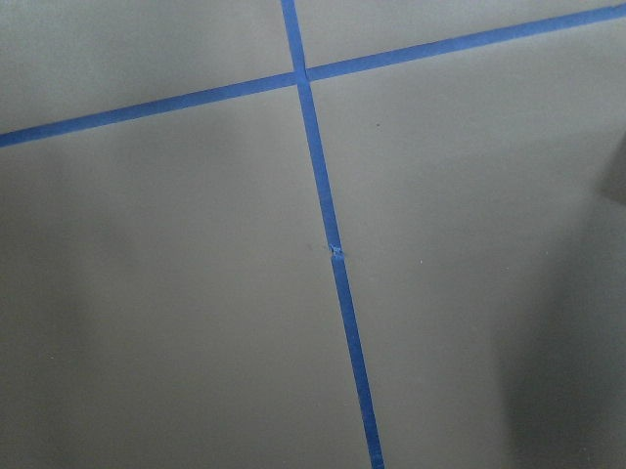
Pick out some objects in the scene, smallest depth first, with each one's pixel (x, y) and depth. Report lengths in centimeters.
blue tape: [476, 40]; 33.8 cm
blue tape: [309, 114]; 34.9 cm
blue tape: [194, 99]; 35.3 cm

